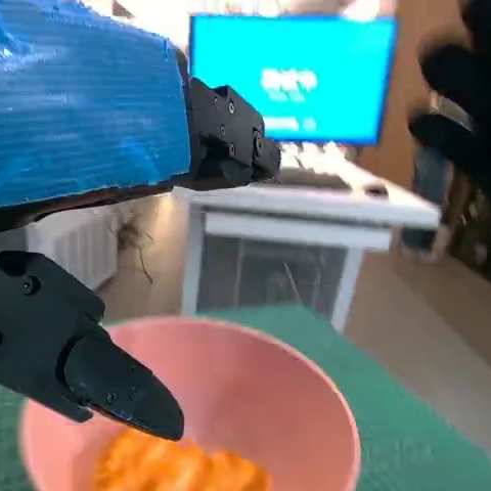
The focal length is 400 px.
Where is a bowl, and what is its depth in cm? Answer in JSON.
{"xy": [294, 399], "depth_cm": 27.7}
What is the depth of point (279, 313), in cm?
56.2
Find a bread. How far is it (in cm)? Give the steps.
Position in the image: (172, 469)
Edges: (98, 460), (249, 460)
Span in the image = 249 - 98 = 151 px
Real span ≈ 9.2 cm
Depth = focal length × real span / span in the image = 400 × 9.2 / 151 = 24.4 cm
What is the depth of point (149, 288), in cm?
189.7
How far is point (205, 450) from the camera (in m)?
0.296
